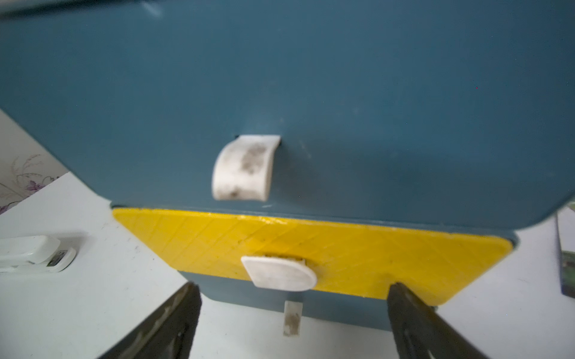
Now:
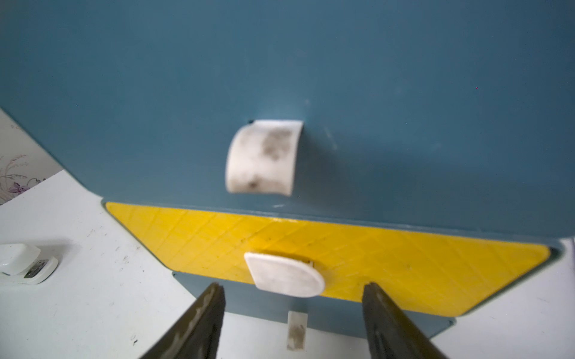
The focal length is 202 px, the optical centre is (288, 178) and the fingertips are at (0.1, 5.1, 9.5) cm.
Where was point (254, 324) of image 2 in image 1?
[254, 313]
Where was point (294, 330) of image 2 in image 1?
[290, 318]
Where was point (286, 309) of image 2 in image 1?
[283, 299]
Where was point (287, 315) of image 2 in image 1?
[284, 304]
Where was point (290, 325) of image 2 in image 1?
[286, 314]
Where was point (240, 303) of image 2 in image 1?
[242, 296]
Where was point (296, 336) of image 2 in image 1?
[292, 323]
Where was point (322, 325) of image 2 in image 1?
[316, 314]
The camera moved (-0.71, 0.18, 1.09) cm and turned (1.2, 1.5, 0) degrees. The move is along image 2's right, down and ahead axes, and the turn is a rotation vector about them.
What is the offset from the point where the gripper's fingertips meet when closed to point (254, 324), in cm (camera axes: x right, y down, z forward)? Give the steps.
In image 1: (254, 313)
Lens distortion: small
With the camera's turn undone = (254, 313) rotated by (-1.2, -1.5, 0) degrees = (248, 320)
Parallax in x = 248 - 254 = -6 px, too small to triangulate
Estimated depth ≈ 18.3 cm
Right of the camera ≈ -3.1 cm
Down from the camera ≈ 12.4 cm
From the fingertips = (right, down, depth) - fingertips = (-3.1, 12.4, 18.3) - (0.1, 5.1, 9.5) = (-3.2, 7.3, 8.8) cm
Between the fingers? no
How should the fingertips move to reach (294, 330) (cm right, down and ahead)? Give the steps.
In image 1: (290, 318)
Lens distortion: small
With the camera's turn undone = (290, 318) rotated by (-1.2, -1.5, 0) degrees = (285, 324)
Parallax in x = 285 - 294 = -9 px, too small to triangulate
Estimated depth ≈ 13.8 cm
Right of the camera ≈ 0.4 cm
Down from the camera ≈ 9.7 cm
From the fingertips = (right, down, depth) - fingertips = (0.4, 9.7, 13.8) - (0.1, 5.1, 9.5) = (0.3, 4.6, 4.3) cm
Between the fingers? no
